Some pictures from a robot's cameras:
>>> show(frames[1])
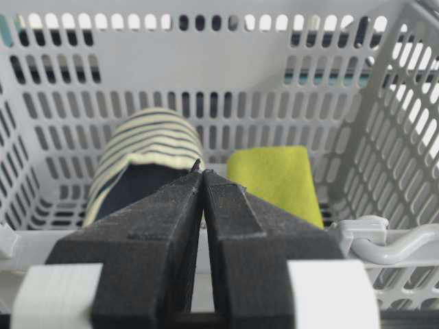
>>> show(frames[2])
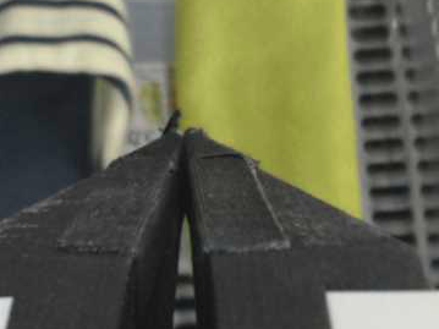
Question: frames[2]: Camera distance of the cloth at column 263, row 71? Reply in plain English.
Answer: The scene depth at the cloth at column 263, row 71 is 35.1 cm.

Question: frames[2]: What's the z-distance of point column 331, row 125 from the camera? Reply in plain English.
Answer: The range from the camera to point column 331, row 125 is 34.5 cm.

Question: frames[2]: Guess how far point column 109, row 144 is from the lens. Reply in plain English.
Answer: In camera coordinates, point column 109, row 144 has a depth of 34.0 cm.

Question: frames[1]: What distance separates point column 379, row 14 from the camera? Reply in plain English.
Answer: Seen from the camera, point column 379, row 14 lies at a depth of 41.1 cm.

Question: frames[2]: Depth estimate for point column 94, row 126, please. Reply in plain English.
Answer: Point column 94, row 126 is at a depth of 34.3 cm.

